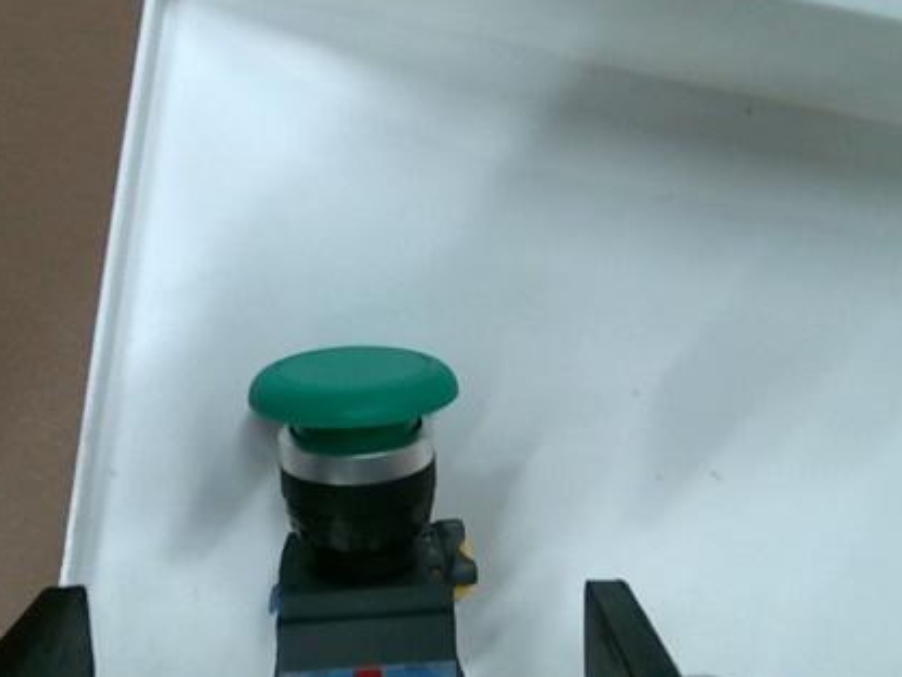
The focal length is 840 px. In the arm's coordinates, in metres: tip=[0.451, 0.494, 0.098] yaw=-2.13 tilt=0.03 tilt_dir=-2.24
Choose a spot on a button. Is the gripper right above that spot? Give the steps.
Button: pixel (355, 572)
Going straight down, the gripper lands at: (340, 535)
Offset right in the image: about 0.003 m
Offset up in the image: about -0.009 m
Image right, in the arm's axes = (cos(yaw), sin(yaw)) = (cos(-2.13), sin(-2.13)) = (-0.531, -0.848)
Image up, in the arm's axes = (-sin(yaw), cos(yaw)) = (0.848, -0.531)
Move = offset right * image right + offset up * image up = 0.003 * (-0.531, -0.848) + (-0.009) * (0.848, -0.531) = (-0.009, 0.002) m
New position = tip + move = (0.451, 0.494) + (-0.009, 0.002) = (0.442, 0.496) m
Distance to move = sqrt((-0.009)^2 + 0.002^2) = 0.009 m
Lined up (within 0.02 m)? 0.009 < 0.02, so yes
